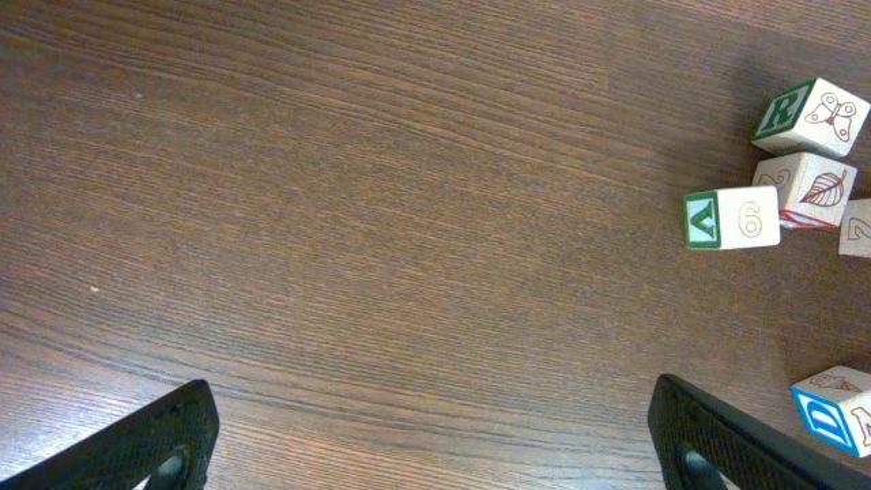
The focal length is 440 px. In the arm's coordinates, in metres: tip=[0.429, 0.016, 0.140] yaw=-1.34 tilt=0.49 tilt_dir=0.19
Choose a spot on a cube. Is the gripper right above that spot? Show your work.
Cube: pixel (814, 116)
Where the gripper would land: (429, 317)
Offset right in the picture ~ 0.192 m
Offset up in the picture ~ 0.105 m
Picture right, in the arm's axes = (cos(yaw), sin(yaw)) = (cos(-1.34), sin(-1.34)) = (0.229, -0.973)
Picture up, in the arm's axes = (-sin(yaw), cos(yaw)) = (0.973, 0.229)
Move = offset right * picture right + offset up * picture up = 0.192 * (0.229, -0.973) + 0.105 * (0.973, 0.229) = (0.146, -0.163) m
New position = tip + move = (0.429, 0.016) + (0.146, -0.163) = (0.575, -0.147) m
Distance to move = sqrt(0.146**2 + (-0.163)**2) = 0.219 m
Lined up (within 0.02 m)? 0.219 >= 0.02, so no
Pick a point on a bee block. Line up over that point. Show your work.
Bee block: pixel (833, 395)
Where the gripper would land: (429, 317)
Offset right in the picture ~ 0.211 m
Offset up in the picture ~ -0.038 m
Picture right, in the arm's axes = (cos(yaw), sin(yaw)) = (cos(-1.34), sin(-1.34)) = (0.229, -0.973)
Picture up, in the arm's axes = (-sin(yaw), cos(yaw)) = (0.973, 0.229)
Move = offset right * picture right + offset up * picture up = 0.211 * (0.229, -0.973) + (-0.038) * (0.973, 0.229) = (0.011, -0.214) m
New position = tip + move = (0.429, 0.016) + (0.011, -0.214) = (0.440, -0.198) m
Distance to move = sqrt(0.011**2 + (-0.214)**2) = 0.214 m
Lined up to begin with (within 0.02 m)? 0.214 >= 0.02, so no
